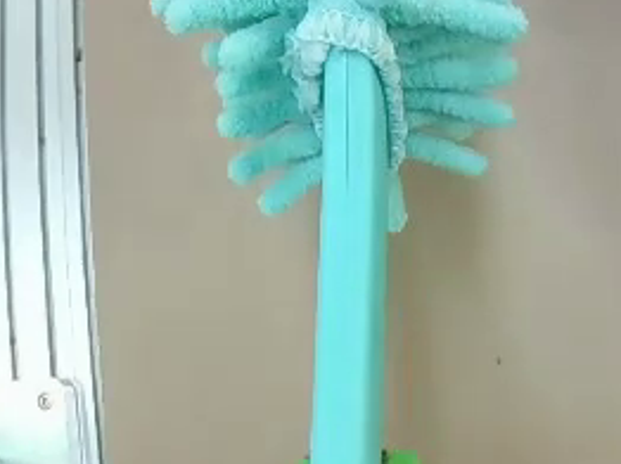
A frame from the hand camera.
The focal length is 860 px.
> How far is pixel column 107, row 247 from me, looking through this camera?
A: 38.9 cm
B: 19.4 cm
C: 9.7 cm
A
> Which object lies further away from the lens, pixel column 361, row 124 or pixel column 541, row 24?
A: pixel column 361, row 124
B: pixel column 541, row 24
B
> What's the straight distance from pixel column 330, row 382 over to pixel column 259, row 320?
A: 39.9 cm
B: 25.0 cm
B
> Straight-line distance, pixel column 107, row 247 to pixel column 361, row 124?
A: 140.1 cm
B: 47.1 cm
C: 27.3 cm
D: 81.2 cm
C
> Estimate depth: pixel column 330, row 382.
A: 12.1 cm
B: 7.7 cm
A
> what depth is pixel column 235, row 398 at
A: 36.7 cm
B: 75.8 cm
A
